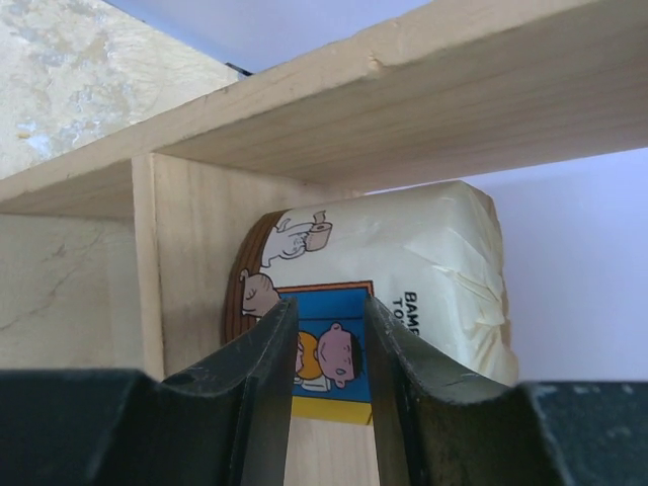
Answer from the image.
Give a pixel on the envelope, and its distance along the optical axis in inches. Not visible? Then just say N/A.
N/A
Where in the image can you see the wrapped pack? Not visible? Then just say N/A.
column 405, row 263
